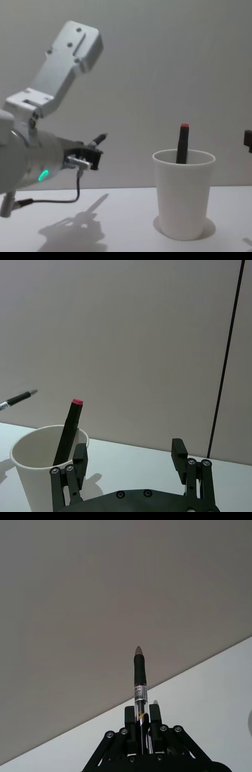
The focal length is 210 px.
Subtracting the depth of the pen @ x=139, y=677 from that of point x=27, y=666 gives 8.2 cm.
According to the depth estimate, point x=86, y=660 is 29.6 cm from the camera.
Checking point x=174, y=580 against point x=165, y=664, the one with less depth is point x=174, y=580.
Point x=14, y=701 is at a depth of 29.2 cm.
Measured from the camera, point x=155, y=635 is 31.1 cm away.
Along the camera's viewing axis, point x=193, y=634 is 33.3 cm out.
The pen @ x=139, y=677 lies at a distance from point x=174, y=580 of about 15.6 cm.
